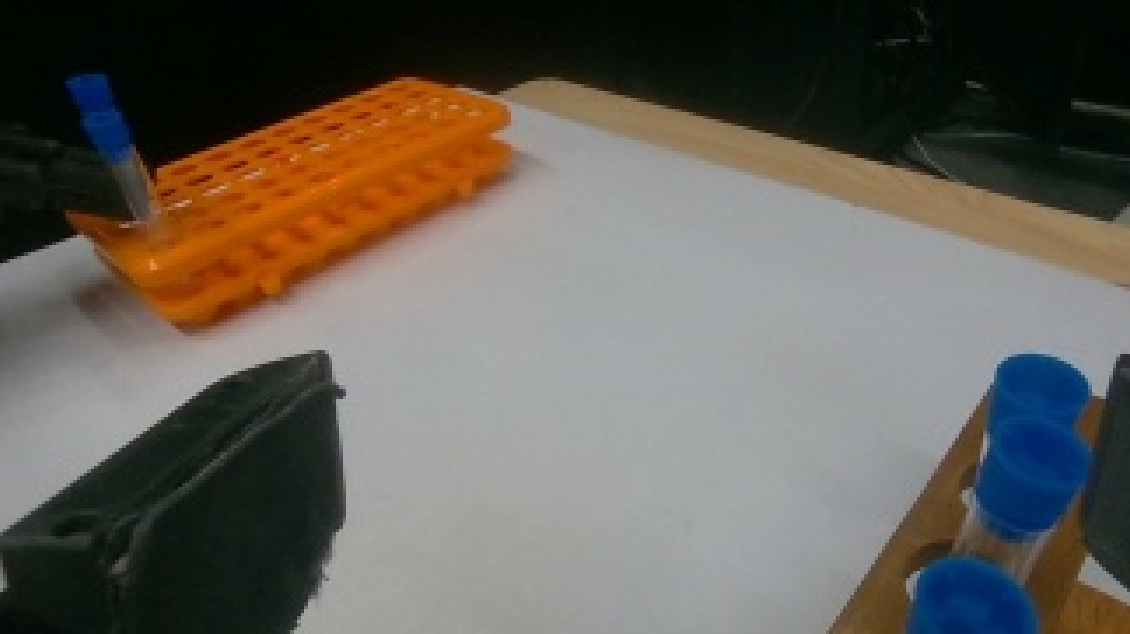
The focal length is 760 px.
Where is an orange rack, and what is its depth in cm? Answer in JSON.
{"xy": [292, 194], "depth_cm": 42.8}
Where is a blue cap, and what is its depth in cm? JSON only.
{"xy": [970, 625], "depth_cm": 10.8}
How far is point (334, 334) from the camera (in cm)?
39.2
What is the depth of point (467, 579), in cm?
26.7
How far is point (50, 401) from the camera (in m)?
0.367
